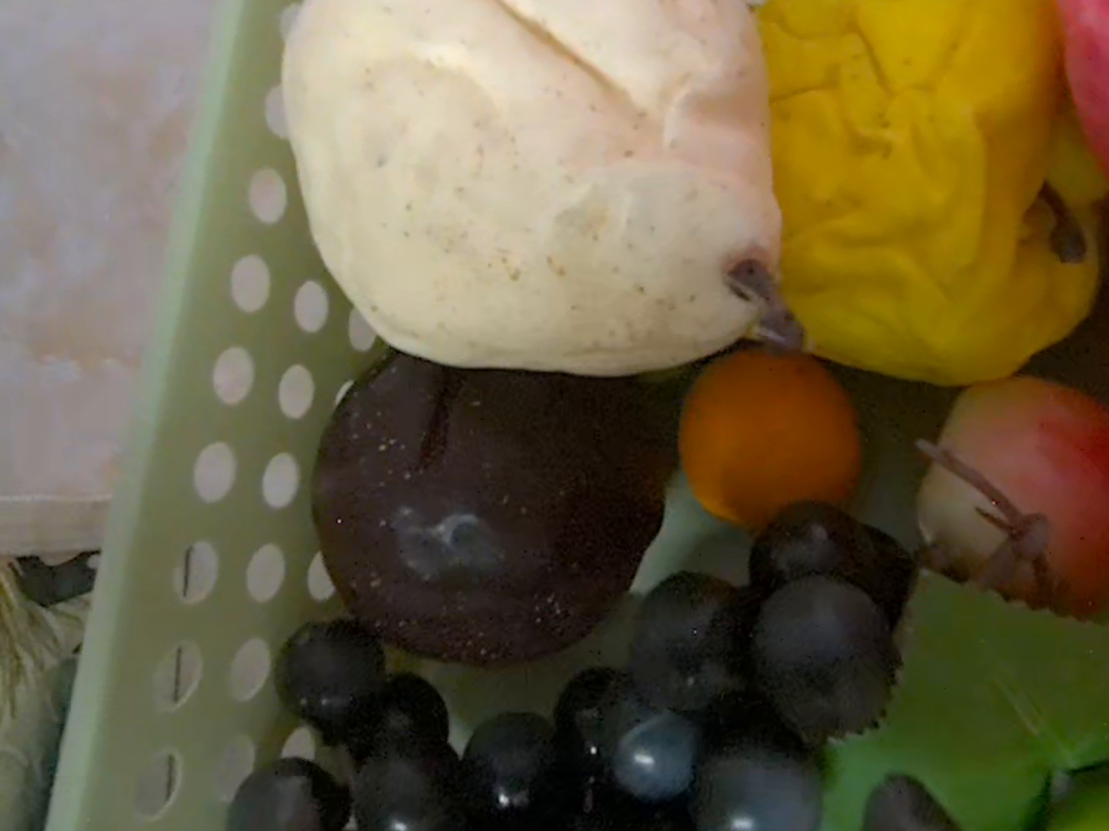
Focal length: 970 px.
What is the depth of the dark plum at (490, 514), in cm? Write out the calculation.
Physical span: about 5.8 cm
Opposite edges: (311, 494), (656, 534)
Span in pixels = sqrt((656 - 311)^2 + (534 - 494)^2) = 347 px
Distance from the camera = focal length * physical span / span in pixels = 970 * 5.8 / 347 = 16.2 cm
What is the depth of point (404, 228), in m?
0.127
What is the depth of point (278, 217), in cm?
17.8
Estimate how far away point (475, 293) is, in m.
0.126
